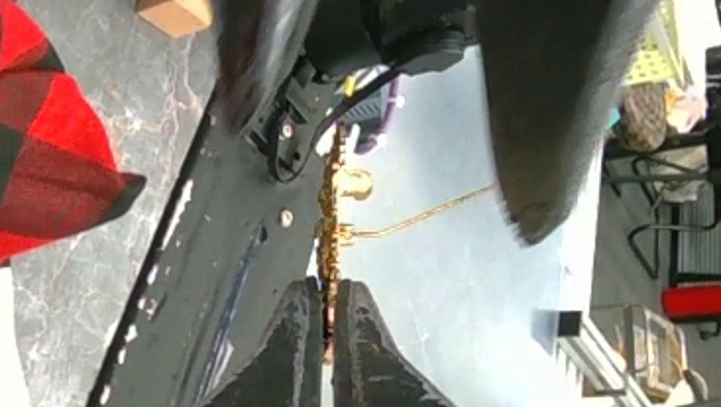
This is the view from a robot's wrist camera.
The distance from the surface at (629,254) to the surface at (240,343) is 361.3 centimeters.
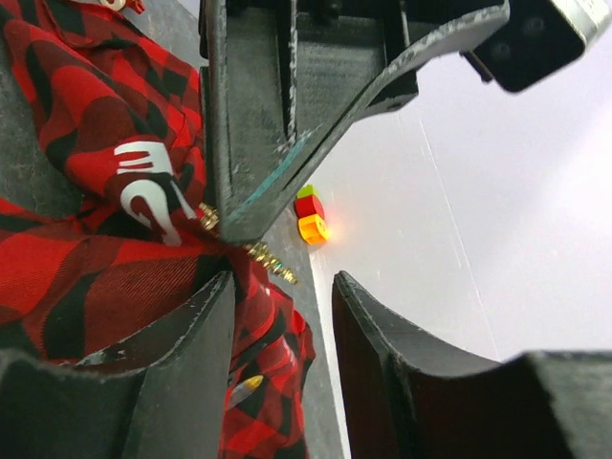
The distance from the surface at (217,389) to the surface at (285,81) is 9.3 centimeters.
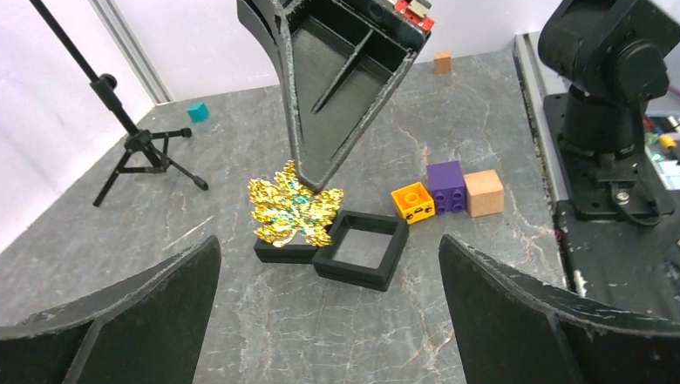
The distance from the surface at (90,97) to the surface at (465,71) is 66.7 centimeters.
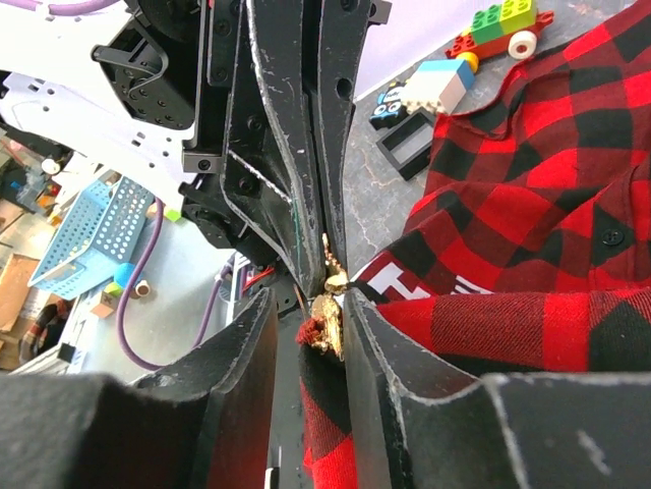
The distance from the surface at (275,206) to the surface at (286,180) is 1.9 centimeters.
